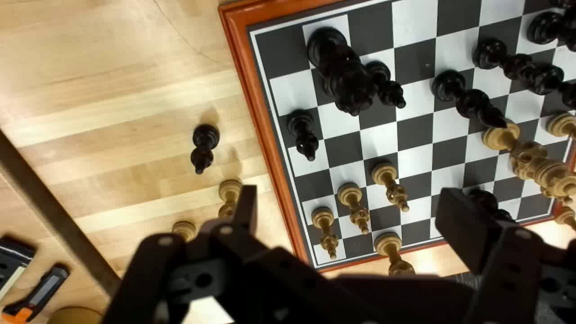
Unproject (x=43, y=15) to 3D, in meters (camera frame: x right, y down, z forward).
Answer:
(-0.204, -0.123, 0.276)

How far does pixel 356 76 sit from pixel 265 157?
0.173 meters

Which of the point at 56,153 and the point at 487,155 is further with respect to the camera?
the point at 487,155

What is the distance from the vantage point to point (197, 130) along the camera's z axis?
1.134 feet

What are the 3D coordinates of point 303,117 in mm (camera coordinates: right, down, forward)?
(14, -44, 320)

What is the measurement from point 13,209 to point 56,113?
0.147 meters

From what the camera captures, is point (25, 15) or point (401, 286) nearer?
point (401, 286)

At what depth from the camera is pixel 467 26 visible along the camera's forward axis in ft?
0.979

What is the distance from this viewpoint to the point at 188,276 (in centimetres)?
10.9

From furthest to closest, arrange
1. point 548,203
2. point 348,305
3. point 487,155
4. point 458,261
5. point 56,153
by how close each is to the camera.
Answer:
point 458,261
point 548,203
point 487,155
point 56,153
point 348,305

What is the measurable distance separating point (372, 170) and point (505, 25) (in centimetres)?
18.5

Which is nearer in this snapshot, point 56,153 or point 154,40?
point 154,40

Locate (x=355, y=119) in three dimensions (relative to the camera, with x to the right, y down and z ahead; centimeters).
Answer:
(6.9, -4.4, 34.0)

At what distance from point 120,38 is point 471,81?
335 mm

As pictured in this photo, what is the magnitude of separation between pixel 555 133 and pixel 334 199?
0.252m

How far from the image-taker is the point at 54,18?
27.8 centimetres

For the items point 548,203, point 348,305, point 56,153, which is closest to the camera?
point 348,305

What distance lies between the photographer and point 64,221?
1.376 feet

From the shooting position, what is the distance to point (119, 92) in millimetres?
319

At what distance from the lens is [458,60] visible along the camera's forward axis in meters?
0.315

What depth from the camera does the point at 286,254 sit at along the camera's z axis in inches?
3.71

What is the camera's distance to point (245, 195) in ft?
0.468

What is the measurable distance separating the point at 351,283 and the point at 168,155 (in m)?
0.312
